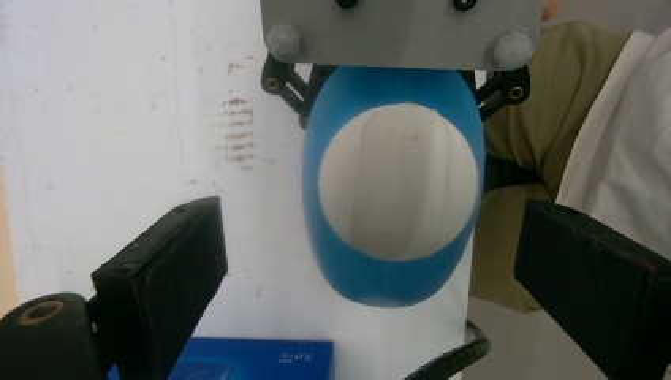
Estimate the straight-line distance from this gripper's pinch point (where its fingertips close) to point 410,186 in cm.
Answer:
3.1

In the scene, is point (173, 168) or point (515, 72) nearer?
point (515, 72)

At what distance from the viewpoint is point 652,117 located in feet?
1.07

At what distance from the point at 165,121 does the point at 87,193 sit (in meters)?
0.12

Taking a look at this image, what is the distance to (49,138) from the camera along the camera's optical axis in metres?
0.36

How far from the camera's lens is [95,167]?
0.36 m

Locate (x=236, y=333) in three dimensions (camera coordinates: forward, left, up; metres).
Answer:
(0.380, 0.110, -0.158)

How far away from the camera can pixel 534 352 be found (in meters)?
1.05

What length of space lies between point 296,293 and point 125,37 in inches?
12.28

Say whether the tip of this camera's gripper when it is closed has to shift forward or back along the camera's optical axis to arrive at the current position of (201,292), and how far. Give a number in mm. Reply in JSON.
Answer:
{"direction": "back", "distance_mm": 25}

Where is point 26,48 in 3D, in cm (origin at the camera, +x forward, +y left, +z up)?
(34.7, 31.4, 14.4)

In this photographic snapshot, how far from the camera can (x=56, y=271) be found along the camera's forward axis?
38.5cm

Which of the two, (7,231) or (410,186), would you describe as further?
(7,231)

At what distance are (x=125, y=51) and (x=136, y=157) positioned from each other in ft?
0.35

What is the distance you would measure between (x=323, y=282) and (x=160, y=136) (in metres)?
0.23

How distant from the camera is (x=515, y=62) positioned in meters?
0.10

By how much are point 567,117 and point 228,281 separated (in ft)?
1.43

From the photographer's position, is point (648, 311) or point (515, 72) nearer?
point (648, 311)

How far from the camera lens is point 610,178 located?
0.35m

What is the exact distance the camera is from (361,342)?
0.37 meters

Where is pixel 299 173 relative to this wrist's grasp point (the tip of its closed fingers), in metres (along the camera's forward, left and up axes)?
(0.233, 0.046, 0.025)

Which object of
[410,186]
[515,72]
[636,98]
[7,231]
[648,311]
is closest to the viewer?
[648,311]

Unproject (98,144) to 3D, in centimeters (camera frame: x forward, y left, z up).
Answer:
(35.7, 24.8, 4.8)

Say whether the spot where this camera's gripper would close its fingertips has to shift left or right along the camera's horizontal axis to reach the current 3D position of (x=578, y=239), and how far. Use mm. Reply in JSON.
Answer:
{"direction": "right", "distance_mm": 44}

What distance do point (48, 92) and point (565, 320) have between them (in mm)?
463

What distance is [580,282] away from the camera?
7.5cm

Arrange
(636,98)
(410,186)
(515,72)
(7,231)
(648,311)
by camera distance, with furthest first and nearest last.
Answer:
(7,231)
(636,98)
(515,72)
(410,186)
(648,311)
